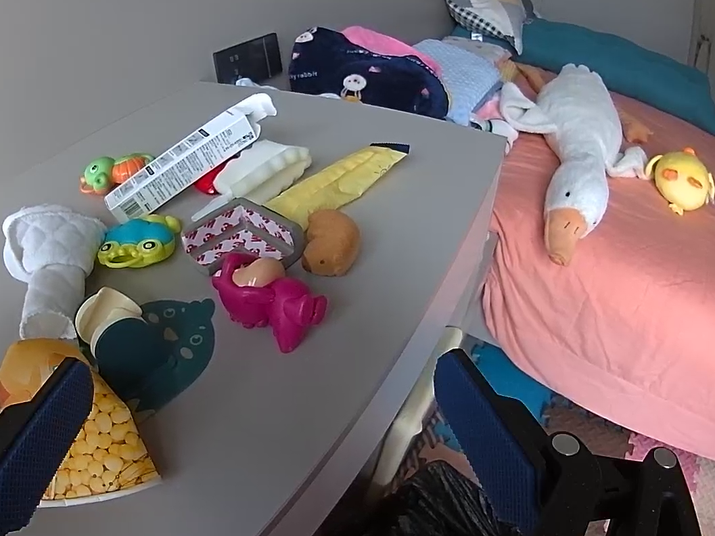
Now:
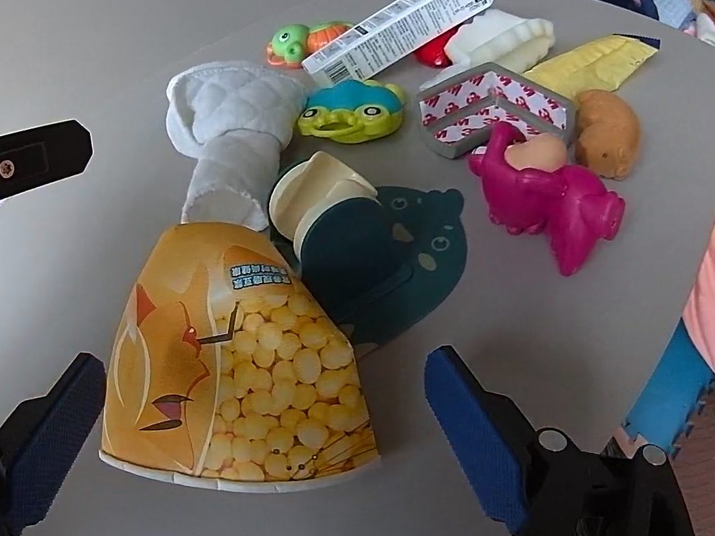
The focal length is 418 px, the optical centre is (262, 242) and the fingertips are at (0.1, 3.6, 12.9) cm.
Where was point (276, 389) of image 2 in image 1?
[88, 438]
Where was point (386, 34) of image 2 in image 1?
[168, 173]
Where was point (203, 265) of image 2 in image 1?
[37, 366]
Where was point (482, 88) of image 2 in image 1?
[234, 218]
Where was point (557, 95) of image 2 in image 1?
[287, 220]
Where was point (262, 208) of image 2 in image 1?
[72, 324]
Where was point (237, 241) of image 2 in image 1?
[56, 350]
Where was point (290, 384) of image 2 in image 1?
[95, 434]
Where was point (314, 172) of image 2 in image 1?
[99, 303]
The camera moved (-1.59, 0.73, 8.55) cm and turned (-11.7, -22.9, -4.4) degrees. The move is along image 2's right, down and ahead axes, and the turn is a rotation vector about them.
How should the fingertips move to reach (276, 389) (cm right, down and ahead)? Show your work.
In image 1: (88, 438)
Lens distortion: too large to triangulate
Depth by eye ≈ 11.3 cm
Right of the camera ≈ 0.4 cm
Down from the camera ≈ 4.2 cm
Offset = (right, down, depth) - fingertips = (0.4, 4.2, 11.3) - (0.1, 3.6, 12.9) = (0.3, 0.6, -1.6) cm
Between the fingers? yes
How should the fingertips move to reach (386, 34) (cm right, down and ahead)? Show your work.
In image 1: (168, 173)
Lens distortion: too large to triangulate
Depth by eye ≈ 23.3 cm
Right of the camera ≈ 7.9 cm
Down from the camera ≈ -13.2 cm
Offset = (right, down, depth) - fingertips = (7.9, -13.2, 23.3) - (0.1, 3.6, 12.9) = (7.8, -16.8, 10.4) cm
Between the fingers? no
